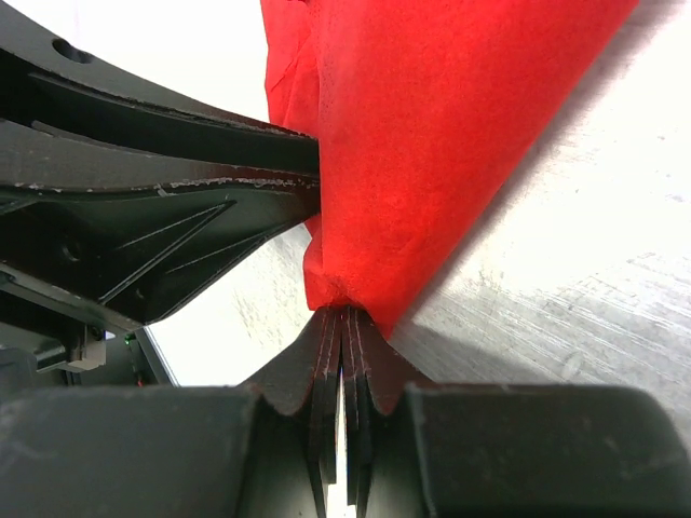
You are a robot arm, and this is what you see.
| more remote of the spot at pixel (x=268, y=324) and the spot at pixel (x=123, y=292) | the spot at pixel (x=268, y=324) |
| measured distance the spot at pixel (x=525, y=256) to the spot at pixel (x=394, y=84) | 5.0 cm |
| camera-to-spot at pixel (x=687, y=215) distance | 7.5 cm |
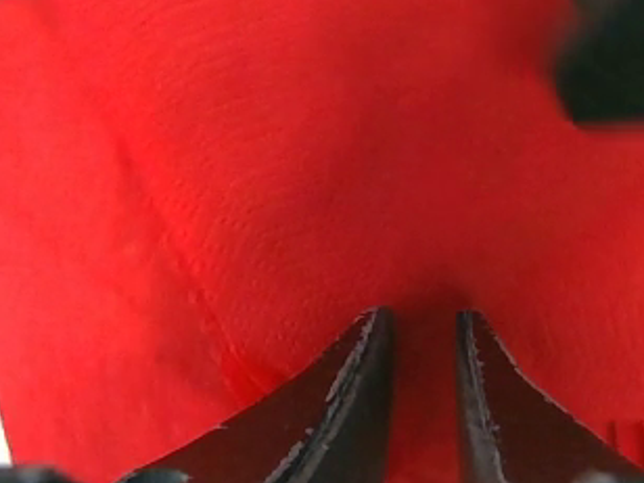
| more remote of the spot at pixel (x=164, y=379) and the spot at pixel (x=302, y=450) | the spot at pixel (x=164, y=379) |
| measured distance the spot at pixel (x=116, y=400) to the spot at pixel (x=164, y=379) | 1.0 cm |
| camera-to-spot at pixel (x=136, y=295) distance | 15.0 cm |
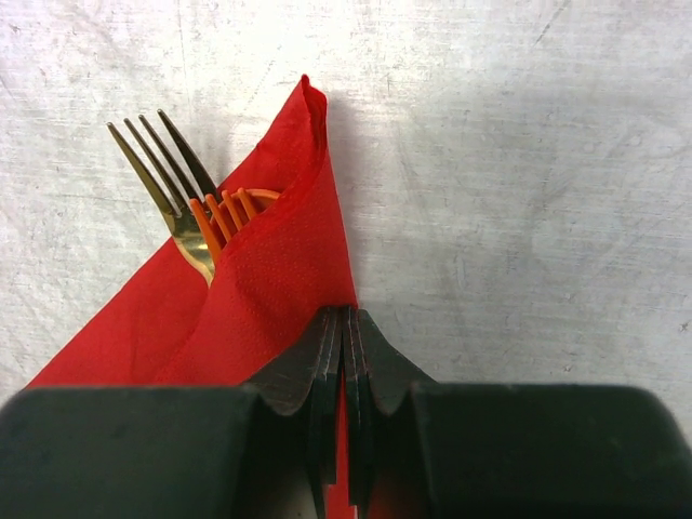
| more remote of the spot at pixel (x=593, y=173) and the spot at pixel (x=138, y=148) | the spot at pixel (x=138, y=148) |
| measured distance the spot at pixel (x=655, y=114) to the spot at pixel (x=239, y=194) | 12.7 cm |
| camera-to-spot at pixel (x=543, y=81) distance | 12.2 cm |
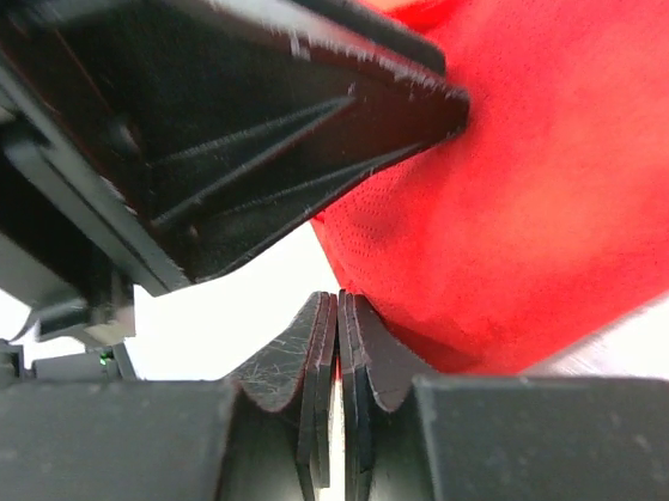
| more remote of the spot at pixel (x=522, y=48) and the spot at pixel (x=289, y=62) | the spot at pixel (x=522, y=48) |
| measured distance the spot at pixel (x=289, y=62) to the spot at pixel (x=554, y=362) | 8.8 cm |
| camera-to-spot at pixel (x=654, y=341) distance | 9.3 cm |
